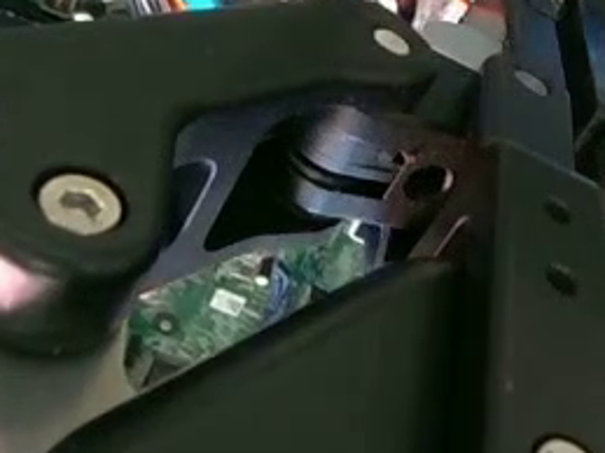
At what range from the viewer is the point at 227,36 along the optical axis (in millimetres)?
99

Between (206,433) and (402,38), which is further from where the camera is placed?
(402,38)

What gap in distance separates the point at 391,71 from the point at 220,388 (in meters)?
0.050

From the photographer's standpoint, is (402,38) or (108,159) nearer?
(108,159)

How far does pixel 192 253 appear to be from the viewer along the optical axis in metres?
0.108

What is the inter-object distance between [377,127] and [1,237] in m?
0.050

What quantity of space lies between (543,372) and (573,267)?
0.050ft

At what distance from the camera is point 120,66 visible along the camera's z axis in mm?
89

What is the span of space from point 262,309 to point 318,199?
305 mm

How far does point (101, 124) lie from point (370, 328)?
2.9cm

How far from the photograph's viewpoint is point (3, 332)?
0.248 ft

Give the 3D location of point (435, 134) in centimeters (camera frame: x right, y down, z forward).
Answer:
(1.6, -1.1, 10.9)

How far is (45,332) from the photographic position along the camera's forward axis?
75 mm

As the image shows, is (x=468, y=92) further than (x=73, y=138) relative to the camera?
Yes

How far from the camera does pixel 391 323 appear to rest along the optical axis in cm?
8.2

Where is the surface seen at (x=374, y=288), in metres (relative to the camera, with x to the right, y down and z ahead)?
(0.007, 0.005, 0.085)

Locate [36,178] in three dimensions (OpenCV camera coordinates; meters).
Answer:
(-0.020, -0.004, 0.076)

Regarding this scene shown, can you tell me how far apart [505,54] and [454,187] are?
28 millimetres

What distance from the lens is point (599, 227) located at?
0.091 meters

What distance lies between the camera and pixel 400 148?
0.364 ft

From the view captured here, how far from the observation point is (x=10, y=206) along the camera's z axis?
0.240 ft
